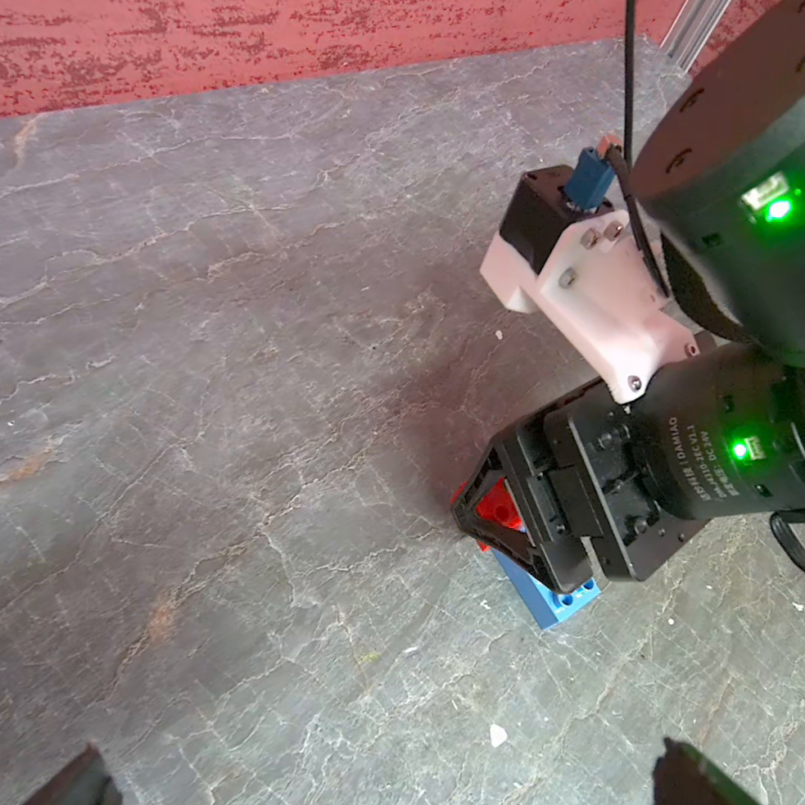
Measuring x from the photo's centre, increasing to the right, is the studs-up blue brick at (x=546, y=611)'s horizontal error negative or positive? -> Positive.
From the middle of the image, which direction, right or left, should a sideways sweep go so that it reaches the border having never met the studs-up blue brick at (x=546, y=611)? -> Left.
